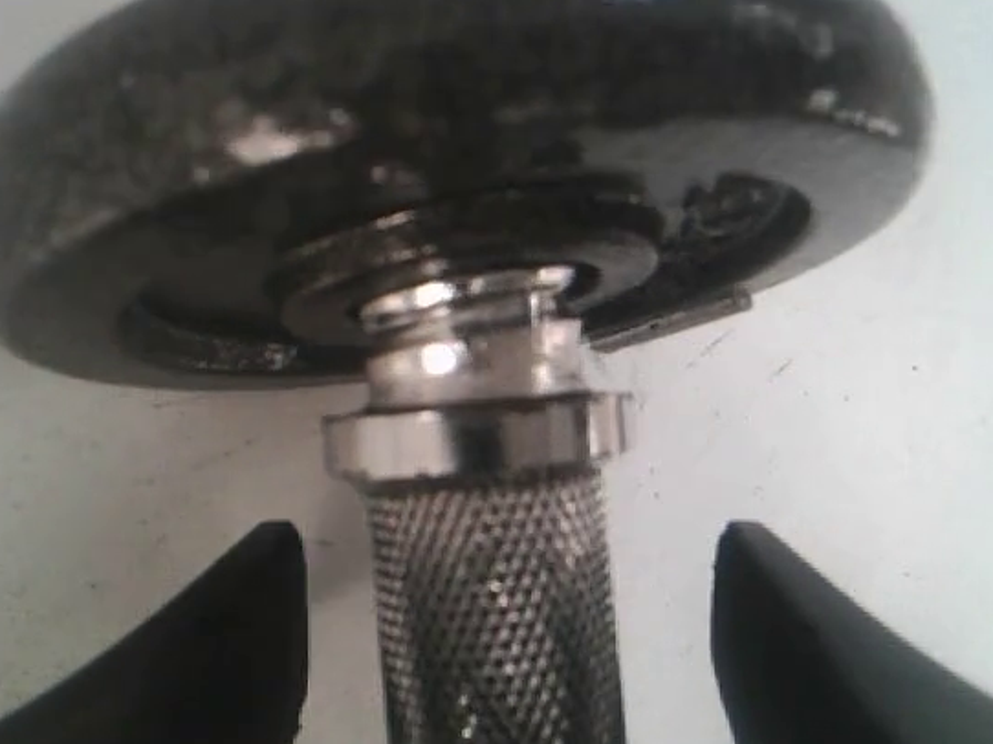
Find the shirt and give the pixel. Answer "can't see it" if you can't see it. can't see it
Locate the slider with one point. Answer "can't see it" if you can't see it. can't see it
